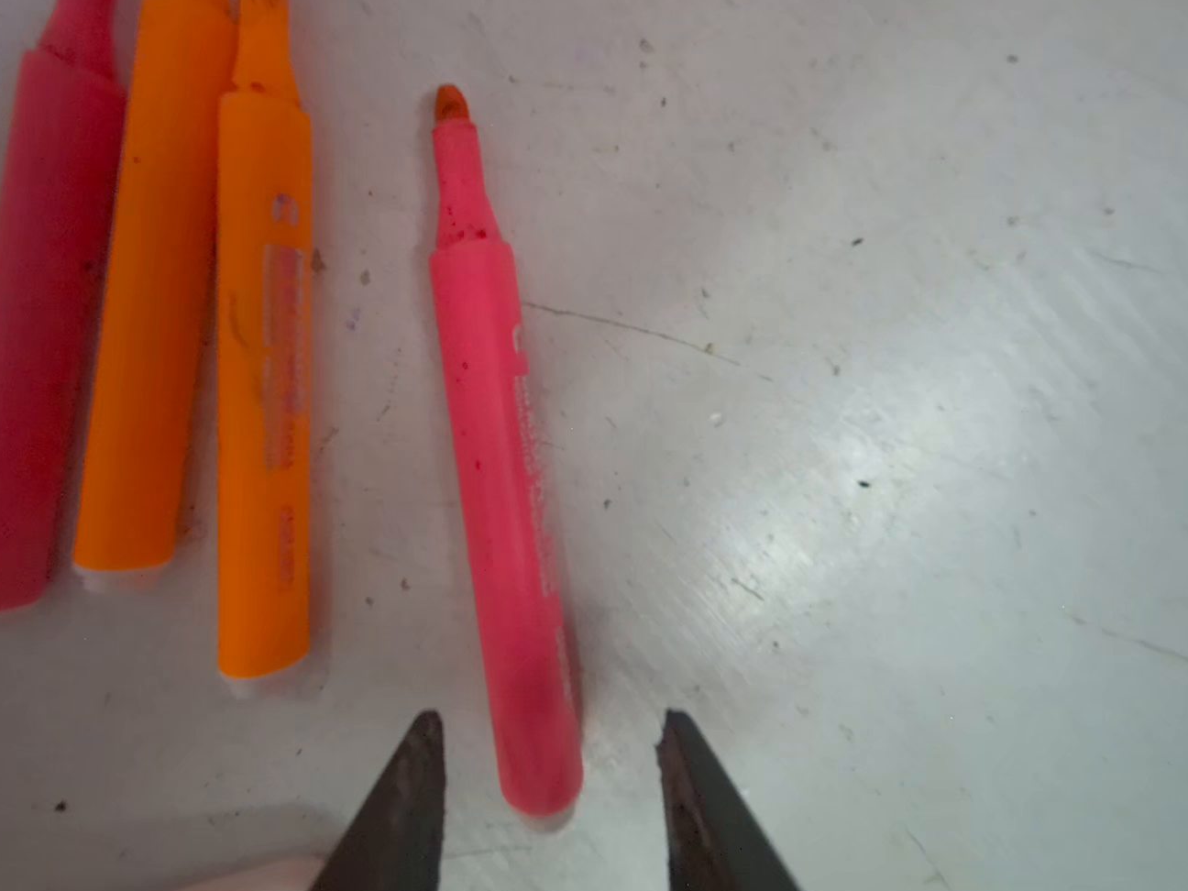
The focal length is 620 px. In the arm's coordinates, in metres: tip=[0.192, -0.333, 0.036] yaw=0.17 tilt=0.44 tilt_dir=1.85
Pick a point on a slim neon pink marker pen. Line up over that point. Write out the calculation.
Slim neon pink marker pen: at (529, 686)
Spot straight below the gripper: (549, 715)
Offset right in the image ~ -0.003 m
Offset up in the image ~ 0.005 m
Image right, in the arm's axes = (cos(yaw), sin(yaw)) = (cos(0.17), sin(0.17)) = (0.986, 0.169)
Image up, in the arm's axes = (-sin(yaw), cos(yaw)) = (-0.169, 0.986)
Move = offset right * image right + offset up * image up = -0.003 * (0.986, 0.169) + 0.005 * (-0.169, 0.986) = (-0.004, 0.004) m
Target = tip + move = (0.192, -0.333) + (-0.004, 0.004) = (0.188, -0.329) m
Length of the move = sqrt((-0.004)**2 + 0.004**2) = 0.006 m
Lined up before moving (within 0.02 m)? 0.006 < 0.02, so yes
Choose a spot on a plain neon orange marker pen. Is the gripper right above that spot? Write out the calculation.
Plain neon orange marker pen: at (260, 296)
Spot straight below the gripper: (549, 715)
Offset right in the image ~ -0.048 m
Offset up in the image ~ 0.067 m
Image right, in the arm's axes = (cos(yaw), sin(yaw)) = (cos(0.17), sin(0.17)) = (0.986, 0.169)
Image up, in the arm's axes = (-sin(yaw), cos(yaw)) = (-0.169, 0.986)
Move = offset right * image right + offset up * image up = -0.048 * (0.986, 0.169) + 0.067 * (-0.169, 0.986) = (-0.059, 0.058) m
Target = tip + move = (0.192, -0.333) + (-0.059, 0.058) = (0.133, -0.275) m
Length of the move = sqrt((-0.059)**2 + 0.058**2) = 0.083 m
Lined up (within 0.02 m)? 0.083 >= 0.02, so no
